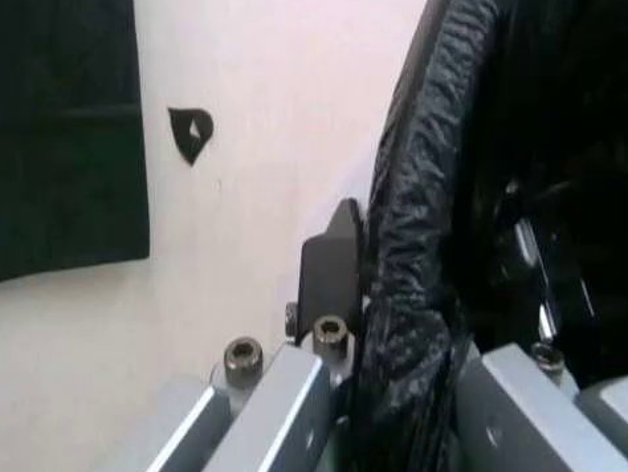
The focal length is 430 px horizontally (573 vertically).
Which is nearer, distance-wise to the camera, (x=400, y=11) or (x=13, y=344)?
(x=13, y=344)

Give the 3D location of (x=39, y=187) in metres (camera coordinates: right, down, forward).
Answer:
(-0.240, -0.032, 0.379)

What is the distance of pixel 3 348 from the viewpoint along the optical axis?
42.9 centimetres

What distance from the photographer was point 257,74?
49.1 centimetres

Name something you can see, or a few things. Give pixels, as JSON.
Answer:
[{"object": "bag", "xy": [433, 171]}]

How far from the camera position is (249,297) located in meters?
0.584

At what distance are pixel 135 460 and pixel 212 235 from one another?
464 millimetres

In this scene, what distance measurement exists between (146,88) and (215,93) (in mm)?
72

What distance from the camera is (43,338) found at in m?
0.447

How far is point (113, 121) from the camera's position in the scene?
1.290ft

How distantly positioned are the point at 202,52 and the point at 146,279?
0.651ft

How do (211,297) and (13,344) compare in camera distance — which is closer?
(13,344)

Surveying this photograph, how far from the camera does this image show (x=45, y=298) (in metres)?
0.437

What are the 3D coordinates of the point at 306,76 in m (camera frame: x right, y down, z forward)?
(-0.008, -0.148, 0.528)

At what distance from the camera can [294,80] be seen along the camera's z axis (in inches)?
20.46

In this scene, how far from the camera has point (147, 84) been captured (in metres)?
0.427

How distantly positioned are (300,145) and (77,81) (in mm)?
262

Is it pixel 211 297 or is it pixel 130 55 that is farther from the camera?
pixel 211 297
